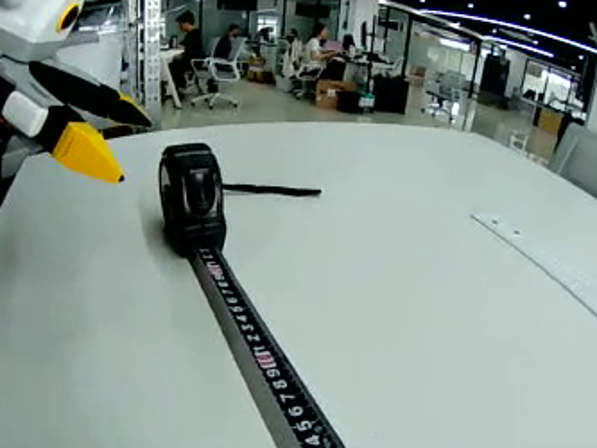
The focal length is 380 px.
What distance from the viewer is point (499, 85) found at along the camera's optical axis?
17.778 feet

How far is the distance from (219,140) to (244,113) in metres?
3.708

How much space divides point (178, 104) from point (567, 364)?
177.85 inches

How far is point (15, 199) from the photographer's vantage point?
39.0 centimetres

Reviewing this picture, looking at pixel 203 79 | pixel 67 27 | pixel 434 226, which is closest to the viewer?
pixel 67 27

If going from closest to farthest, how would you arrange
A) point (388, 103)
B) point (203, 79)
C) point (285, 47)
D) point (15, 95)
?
point (15, 95), point (203, 79), point (388, 103), point (285, 47)

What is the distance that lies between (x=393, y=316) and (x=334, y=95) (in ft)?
15.866

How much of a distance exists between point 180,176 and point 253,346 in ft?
0.500

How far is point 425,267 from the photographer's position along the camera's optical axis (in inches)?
13.41

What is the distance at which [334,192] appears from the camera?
0.467 meters

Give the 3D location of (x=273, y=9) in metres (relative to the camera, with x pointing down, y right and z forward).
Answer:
(-3.629, -0.330, 5.656)

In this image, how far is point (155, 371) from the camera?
0.203m

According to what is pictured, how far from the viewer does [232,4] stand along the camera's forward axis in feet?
17.866

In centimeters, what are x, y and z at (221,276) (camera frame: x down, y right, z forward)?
(3.9, -5.7, 27.7)

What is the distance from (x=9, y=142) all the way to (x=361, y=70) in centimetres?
492.4

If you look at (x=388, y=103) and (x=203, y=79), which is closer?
(x=203, y=79)

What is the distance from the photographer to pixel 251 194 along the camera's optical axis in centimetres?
43.6

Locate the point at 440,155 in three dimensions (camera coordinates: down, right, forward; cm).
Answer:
(-14.4, 28.1, 71.5)

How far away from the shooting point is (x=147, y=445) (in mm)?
158

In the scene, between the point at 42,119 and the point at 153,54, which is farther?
the point at 153,54

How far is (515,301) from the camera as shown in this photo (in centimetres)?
31.1

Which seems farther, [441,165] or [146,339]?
[441,165]

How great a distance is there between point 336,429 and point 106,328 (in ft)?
0.537
